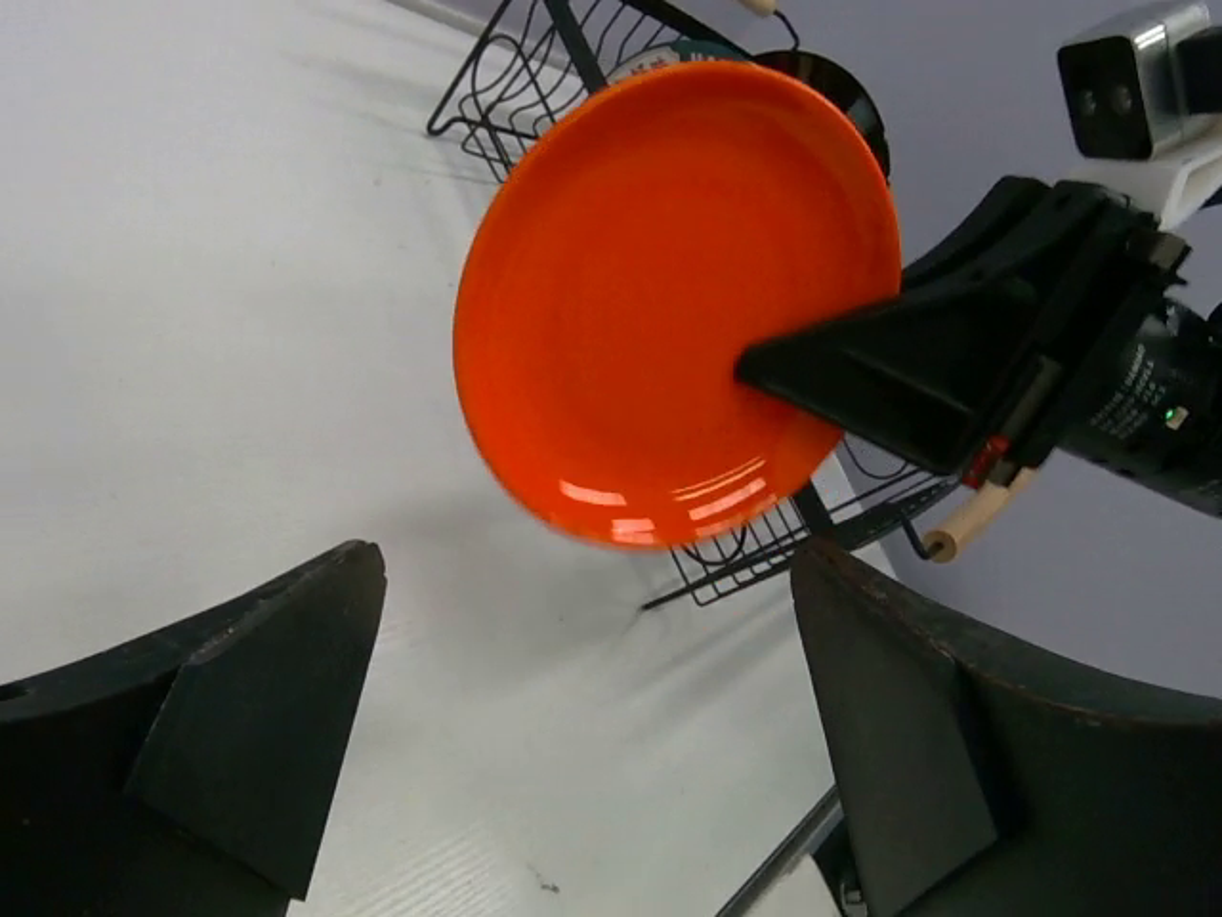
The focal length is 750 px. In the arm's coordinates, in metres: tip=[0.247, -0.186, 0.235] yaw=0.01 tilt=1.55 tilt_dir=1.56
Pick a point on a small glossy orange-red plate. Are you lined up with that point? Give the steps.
Small glossy orange-red plate: pixel (701, 214)
Where the gripper would land if lowered straight down: (222, 779)
Offset right in the picture ≈ 0.027 m
Offset up in the picture ≈ 0.121 m
Picture right, in the arm's axes = (cos(yaw), sin(yaw)) = (cos(0.01), sin(0.01)) = (1.000, 0.010)
Picture up, in the arm's axes = (-sin(yaw), cos(yaw)) = (-0.010, 1.000)
Move = offset right × picture right + offset up × picture up = 0.027 × (1.000, 0.010) + 0.121 × (-0.010, 1.000) = (0.026, 0.121) m
Goal = tip + move = (0.247, -0.186) + (0.026, 0.121) = (0.273, -0.065) m
Distance to move = √(0.026² + 0.121²) = 0.124 m
Lined up (within 0.02 m)? 0.124 ≥ 0.02, so no
